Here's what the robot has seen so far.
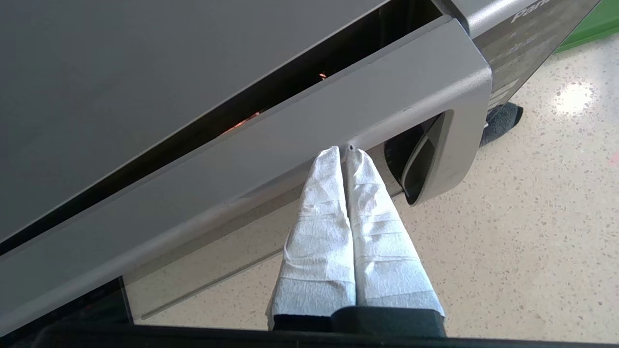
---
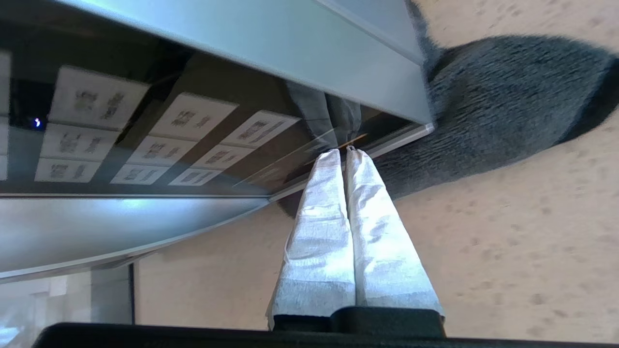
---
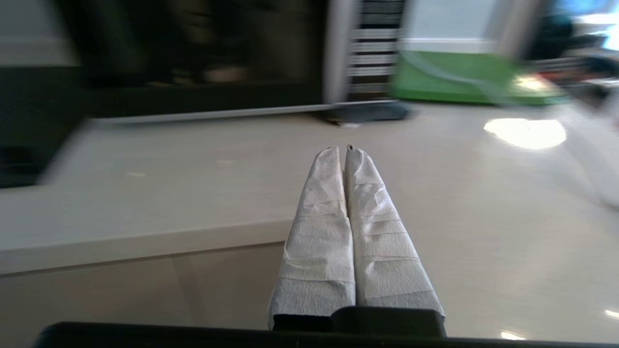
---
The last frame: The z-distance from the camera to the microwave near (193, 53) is 17 inches.
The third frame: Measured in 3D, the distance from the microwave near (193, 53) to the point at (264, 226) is 11 inches.
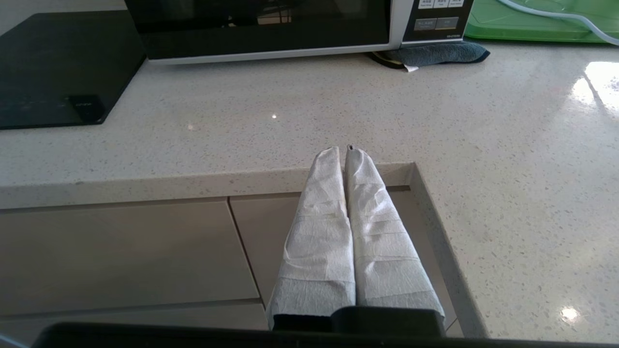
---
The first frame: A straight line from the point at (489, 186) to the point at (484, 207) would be 1 inch long.
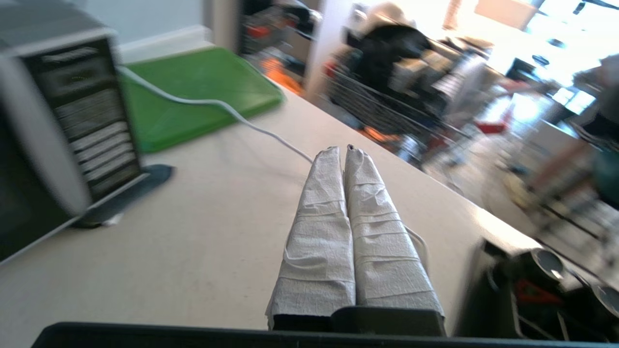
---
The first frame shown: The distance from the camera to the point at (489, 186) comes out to 14 inches.
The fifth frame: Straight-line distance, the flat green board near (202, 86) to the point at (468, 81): 34 inches.
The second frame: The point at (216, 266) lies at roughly 11 inches from the camera.
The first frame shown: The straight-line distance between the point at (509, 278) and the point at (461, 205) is 4 inches.
